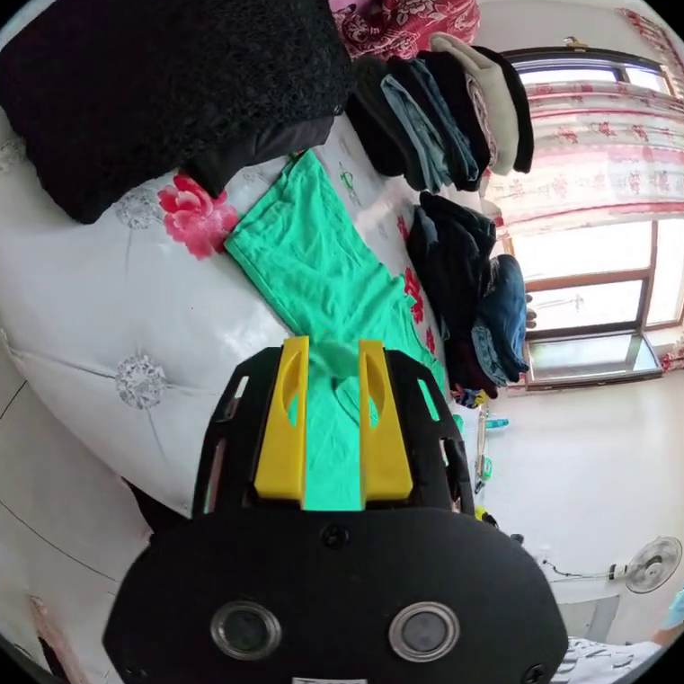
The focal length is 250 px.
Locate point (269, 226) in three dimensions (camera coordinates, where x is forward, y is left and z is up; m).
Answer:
(0.292, 0.092, 0.145)

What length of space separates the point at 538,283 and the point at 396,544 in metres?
3.13

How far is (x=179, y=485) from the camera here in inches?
7.08

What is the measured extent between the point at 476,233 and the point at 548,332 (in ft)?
8.82

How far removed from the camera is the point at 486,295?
0.84 m

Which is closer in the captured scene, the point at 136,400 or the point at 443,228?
the point at 136,400

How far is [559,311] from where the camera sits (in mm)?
2318

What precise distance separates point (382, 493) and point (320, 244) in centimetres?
36.4

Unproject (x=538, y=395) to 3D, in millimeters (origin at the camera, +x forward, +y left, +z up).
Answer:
(2487, -2392, -655)

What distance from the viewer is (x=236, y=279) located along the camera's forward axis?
260 mm

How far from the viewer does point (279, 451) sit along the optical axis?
0.230ft

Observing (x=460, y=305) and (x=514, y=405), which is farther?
(x=514, y=405)

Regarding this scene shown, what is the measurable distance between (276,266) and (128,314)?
166mm

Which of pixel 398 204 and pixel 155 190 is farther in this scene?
pixel 398 204

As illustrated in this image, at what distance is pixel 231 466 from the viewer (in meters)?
0.07

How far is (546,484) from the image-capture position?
179.9 cm

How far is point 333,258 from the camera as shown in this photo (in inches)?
16.04

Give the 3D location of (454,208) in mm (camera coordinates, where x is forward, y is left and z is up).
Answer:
(844, -435, 512)

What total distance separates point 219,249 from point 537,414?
3336 millimetres

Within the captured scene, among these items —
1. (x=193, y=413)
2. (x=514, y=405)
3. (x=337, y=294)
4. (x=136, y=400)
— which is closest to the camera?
(x=136, y=400)

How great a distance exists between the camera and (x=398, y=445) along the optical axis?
7.3cm

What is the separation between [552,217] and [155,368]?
254.5 centimetres

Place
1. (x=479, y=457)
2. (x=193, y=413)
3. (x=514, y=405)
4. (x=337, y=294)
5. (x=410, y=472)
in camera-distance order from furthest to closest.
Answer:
(x=514, y=405)
(x=479, y=457)
(x=337, y=294)
(x=193, y=413)
(x=410, y=472)
